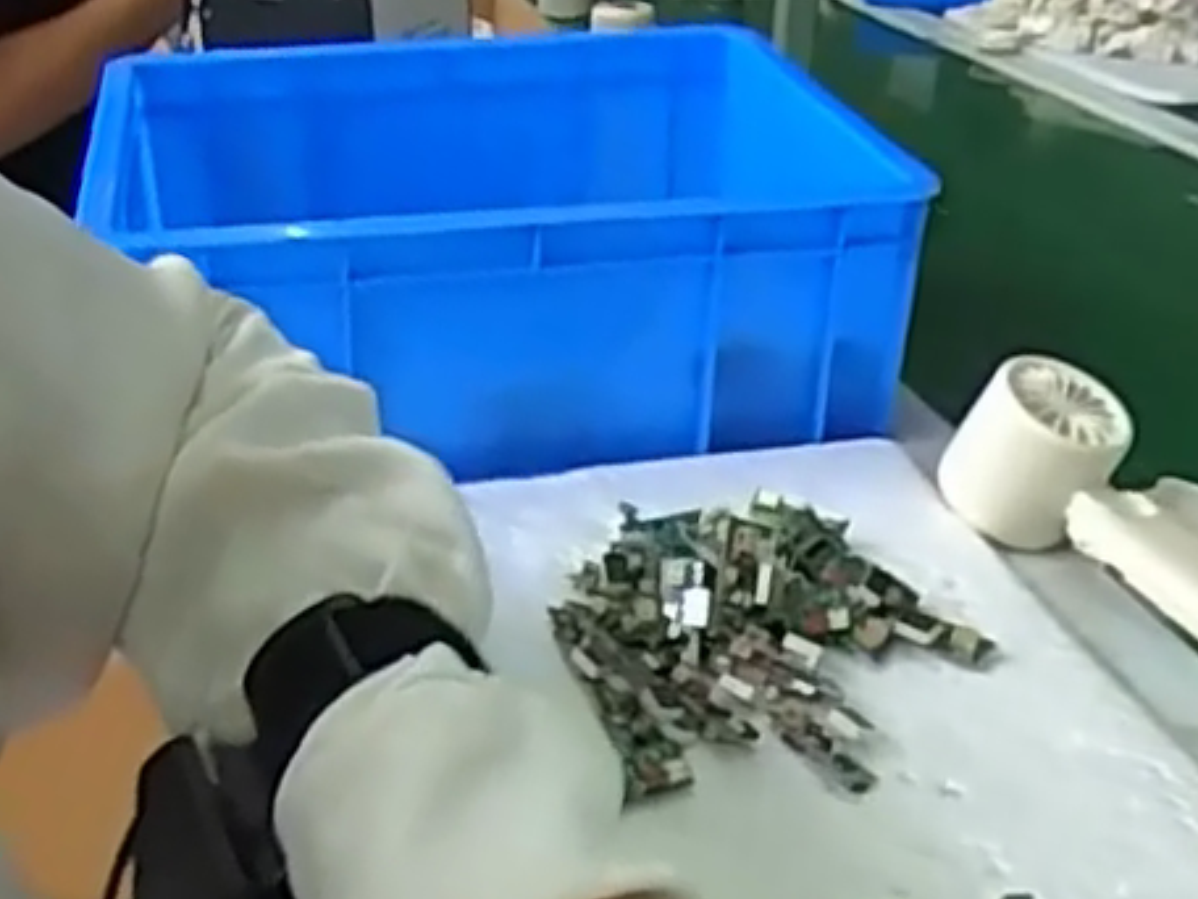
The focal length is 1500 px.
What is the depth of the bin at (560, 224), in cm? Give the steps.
Edges: (84, 224), (936, 177)
Real size ≈ 40.0 cm
Apparent size = √((936 - 84)² + (224 - 177)²) = 853 px
Depth = focal length · real size / apparent size = 1500 · 40.0 / 853 = 70.3 cm
